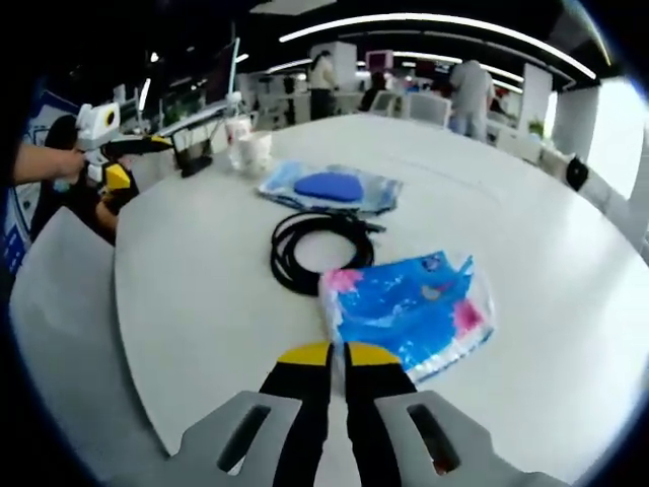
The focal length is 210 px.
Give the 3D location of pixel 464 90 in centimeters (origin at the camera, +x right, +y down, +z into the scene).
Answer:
(140.6, -169.2, 153.9)

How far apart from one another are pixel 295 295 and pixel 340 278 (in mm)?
47

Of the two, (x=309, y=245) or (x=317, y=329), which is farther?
(x=309, y=245)

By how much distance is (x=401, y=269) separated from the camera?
0.185m

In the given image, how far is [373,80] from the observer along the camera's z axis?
7.130ft

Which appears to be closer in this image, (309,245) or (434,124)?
(309,245)

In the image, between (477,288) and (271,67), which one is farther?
(271,67)

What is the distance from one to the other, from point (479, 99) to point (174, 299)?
280.0 centimetres

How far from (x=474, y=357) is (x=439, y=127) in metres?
2.257

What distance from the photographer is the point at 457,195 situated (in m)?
0.322

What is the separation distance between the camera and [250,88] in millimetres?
3760

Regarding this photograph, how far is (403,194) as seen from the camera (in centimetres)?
32.0

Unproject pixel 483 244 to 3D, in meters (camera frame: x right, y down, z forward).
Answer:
(0.192, -0.004, 0.232)

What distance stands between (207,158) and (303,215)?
422 mm

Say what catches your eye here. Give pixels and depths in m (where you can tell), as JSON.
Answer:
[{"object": "paper cup", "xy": [253, 150], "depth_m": 0.336}, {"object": "blue plastic packet", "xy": [411, 302], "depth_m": 0.159}, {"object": "black cable coil", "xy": [315, 246]}, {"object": "water bottle", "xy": [234, 129]}]

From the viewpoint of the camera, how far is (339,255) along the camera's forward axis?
225mm

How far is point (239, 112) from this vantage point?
347 mm

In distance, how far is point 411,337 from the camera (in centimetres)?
13.7
